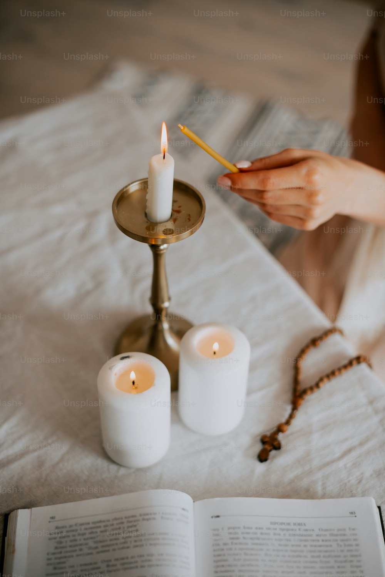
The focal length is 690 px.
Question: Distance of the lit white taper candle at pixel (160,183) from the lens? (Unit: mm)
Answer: 563 millimeters

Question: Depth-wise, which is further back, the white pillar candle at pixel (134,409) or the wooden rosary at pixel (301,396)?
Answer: the wooden rosary

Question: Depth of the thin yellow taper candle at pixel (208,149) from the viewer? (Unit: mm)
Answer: 610 millimeters

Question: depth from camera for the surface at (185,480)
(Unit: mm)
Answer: 641 millimeters

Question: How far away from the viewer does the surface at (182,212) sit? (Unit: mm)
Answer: 597 millimeters

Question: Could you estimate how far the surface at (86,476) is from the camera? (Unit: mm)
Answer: 640 millimeters

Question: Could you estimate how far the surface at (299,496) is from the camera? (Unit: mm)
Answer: 632 millimeters

